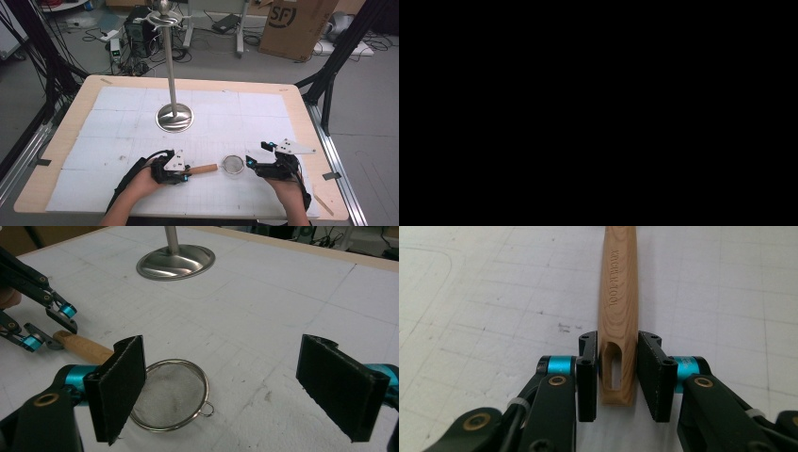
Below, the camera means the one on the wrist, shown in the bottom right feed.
Query: Checking: how far is the handle at (x=617, y=297) from my camera right now? Answer in inches. Round it. Digits only.
Result: 4
Query: For this image, determine the depth of the point at (x=610, y=338). Answer in inches. Round it. Digits only.
Result: 4
Query: I need to know: is the point at (x=453, y=405) over 10 inches from the camera?
Result: no
